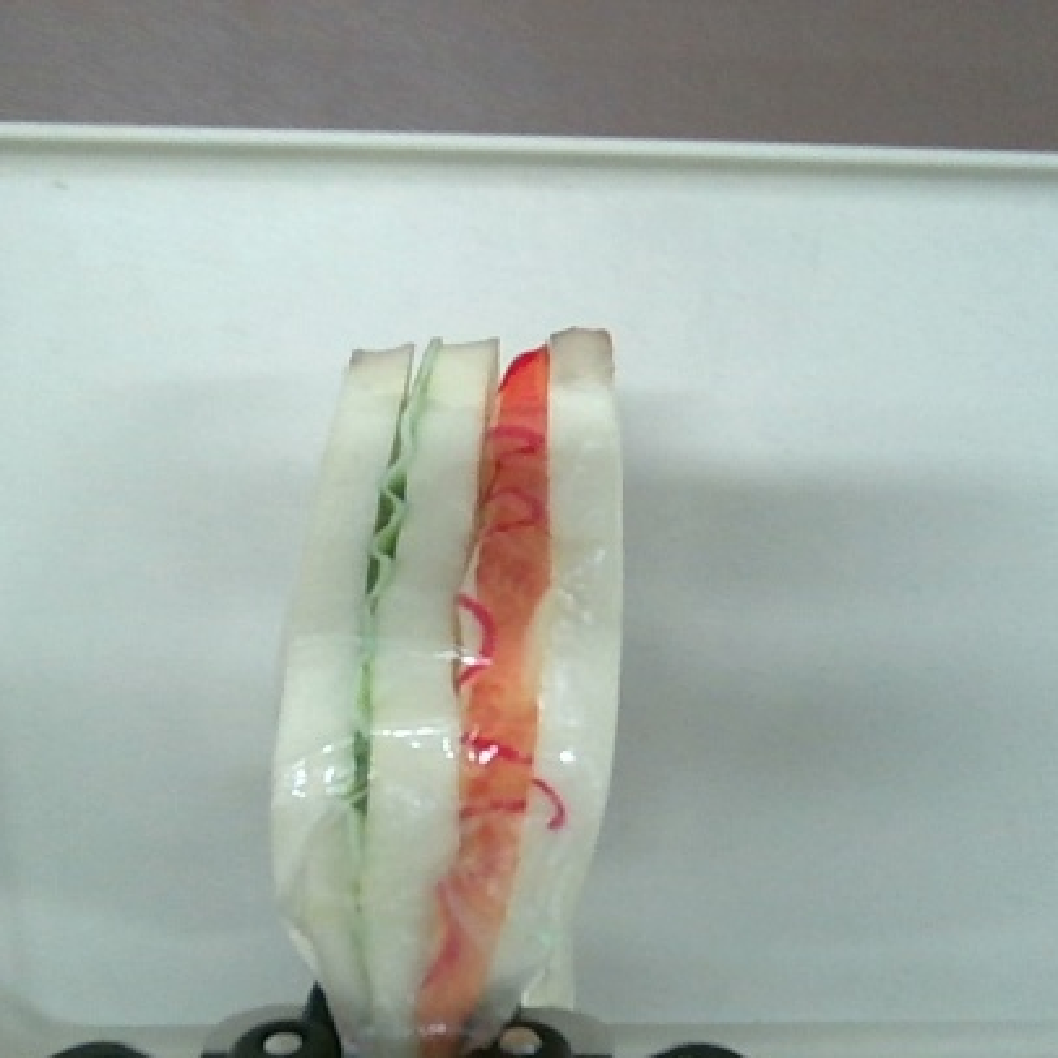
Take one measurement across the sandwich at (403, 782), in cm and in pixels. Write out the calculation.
Real size ≈ 4.1 cm
Endpoints: (275, 771), (602, 801)
Size in the image = √((602 - 275)² + (801 - 771)²) = 328 px
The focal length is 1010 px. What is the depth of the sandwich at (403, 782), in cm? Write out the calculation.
Depth = focal length · real size / size in the image = 1010 · 4.1 / 328 = 12.6 cm
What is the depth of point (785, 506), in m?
0.26
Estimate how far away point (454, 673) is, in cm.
12.8
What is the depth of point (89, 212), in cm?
23.5
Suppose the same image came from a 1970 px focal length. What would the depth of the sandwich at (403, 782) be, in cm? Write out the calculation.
Depth = focal length · real size / size in the image = 1970 · 4.1 / 328 = 24.6 cm
